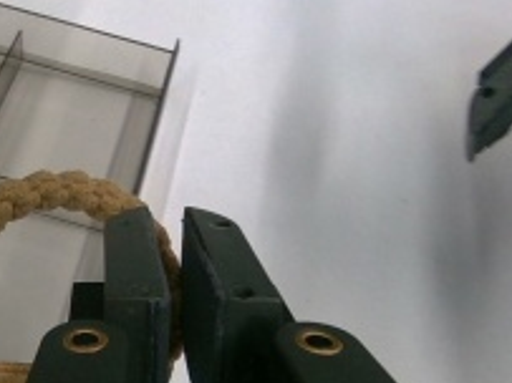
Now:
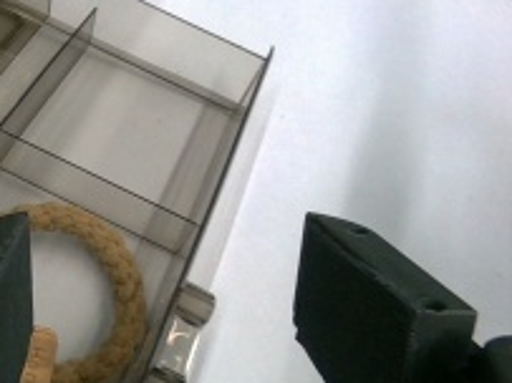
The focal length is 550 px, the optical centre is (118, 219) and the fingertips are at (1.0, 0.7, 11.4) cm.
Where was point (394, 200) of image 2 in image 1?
[310, 150]
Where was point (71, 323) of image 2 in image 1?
[43, 318]
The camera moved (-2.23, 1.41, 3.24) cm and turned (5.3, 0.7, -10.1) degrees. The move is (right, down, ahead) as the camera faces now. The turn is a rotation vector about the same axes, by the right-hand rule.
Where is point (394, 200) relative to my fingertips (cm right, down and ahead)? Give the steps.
In image 1: (310, 150)
Lens distortion: small
With the camera's turn undone = (310, 150) rotated by (-5.3, -0.7, 10.1) degrees = (306, 235)
Shift in x = 306 - 394 = -88 px
Pixels from centre = 306 - 118 = 188 px
Depth = (focal length * move right - pixels from centre * move ahead) / shift = (550 * (-2.23) - 188 * 3.24) / (-88) = (-1226.5 - 609.12) / (-88) = -1835.62 / (-88) = 20.9 cm
Right of the camera = (x - centre x) * depth / focal length = (394 - 118) * 20.9 / 550 = 10.5 cm
Down from the camera = (y - centre y) * depth / focal length = (200 - 219) * 20.9 / 550 = -0.7 cm
From the fingertips = (right, down, depth) - fingertips = (10.5, -0.7, 20.9) - (1.0, 0.7, 11.4) = (9.5, -1.4, 9.5) cm
Between the fingers? no
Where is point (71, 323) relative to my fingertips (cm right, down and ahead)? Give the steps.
In image 1: (43, 318)
Lens distortion: small
With the camera's turn undone = (43, 318) rotated by (-5.3, -0.7, 10.1) degrees = (13, 356)
Shift in x = 13 - 71 = -58 px
Pixels from centre = 13 - 118 = -105 px
Depth = (focal length * move right - pixels from centre * move ahead) / shift = (550 * (-2.23) - (-105) * 3.24) / (-58) = (-1226.5 - (-340.2)) / (-58) = -886.3 / (-58) = 15.3 cm
Right of the camera = (x - centre x) * depth / focal length = (71 - 118) * 15.3 / 550 = -1.3 cm
Down from the camera = (y - centre y) * depth / focal length = (323 - 219) * 15.3 / 550 = 2.9 cm
From the fingertips = (right, down, depth) - fingertips = (-1.3, 2.9, 15.3) - (1.0, 0.7, 11.4) = (-2.3, 2.2, 3.9) cm
Between the fingers? no
